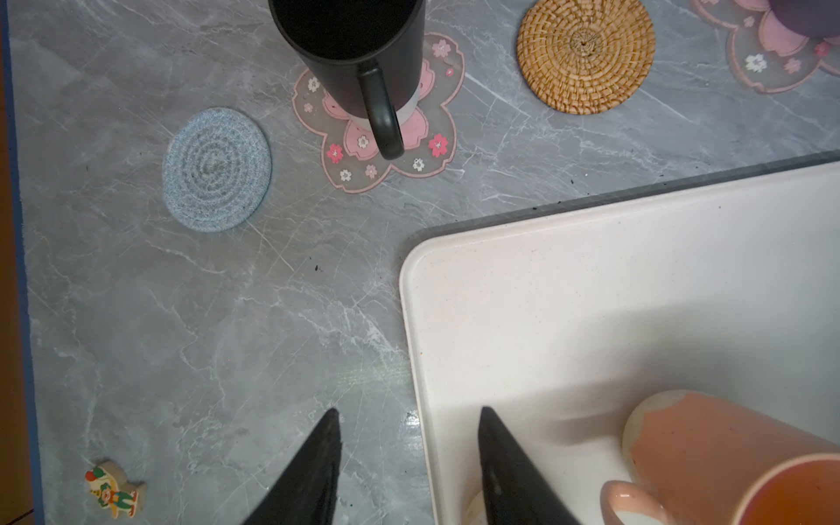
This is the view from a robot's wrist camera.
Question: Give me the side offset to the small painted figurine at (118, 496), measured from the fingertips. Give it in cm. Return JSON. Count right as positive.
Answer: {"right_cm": -25}

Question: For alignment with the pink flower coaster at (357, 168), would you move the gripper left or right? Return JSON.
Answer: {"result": "left"}

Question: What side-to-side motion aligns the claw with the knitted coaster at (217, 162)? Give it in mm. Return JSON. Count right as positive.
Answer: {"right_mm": -171}

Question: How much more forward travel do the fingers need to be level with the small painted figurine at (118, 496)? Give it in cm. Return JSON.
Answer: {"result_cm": 8}

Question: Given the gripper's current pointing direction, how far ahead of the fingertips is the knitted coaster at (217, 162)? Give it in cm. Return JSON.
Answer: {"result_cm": 22}

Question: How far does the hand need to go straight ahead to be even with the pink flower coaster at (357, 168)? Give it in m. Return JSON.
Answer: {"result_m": 0.20}

